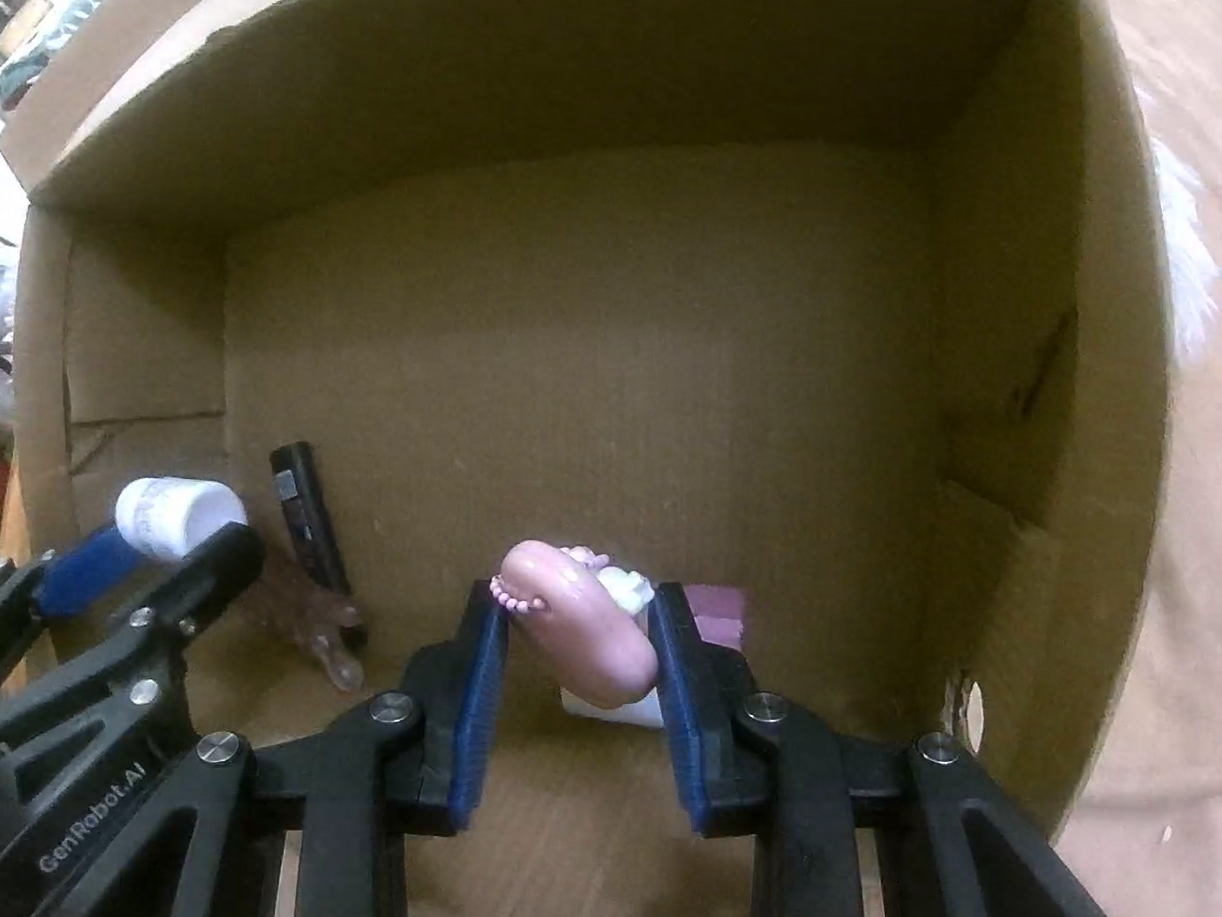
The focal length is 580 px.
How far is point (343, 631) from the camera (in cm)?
18.8
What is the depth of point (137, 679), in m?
0.090
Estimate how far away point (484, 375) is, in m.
0.183
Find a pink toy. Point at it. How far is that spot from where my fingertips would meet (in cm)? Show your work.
Where the fingertips would meet: at (585, 613), depth ≈ 12.9 cm
Pink toy: at (592, 645), depth ≈ 9.8 cm
Forward = object depth - fingertip depth = 9.8 - 12.9 = -3.1 cm
Right of the fingertips ≈ 0.1 cm
Down from the fingertips ≈ -0.3 cm
Distance = √(forward² + right² + down²) = √((-3.1)² + 0.1² + (-0.3)²) = 3.1 cm
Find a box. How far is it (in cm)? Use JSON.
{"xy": [686, 194], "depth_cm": 15.7}
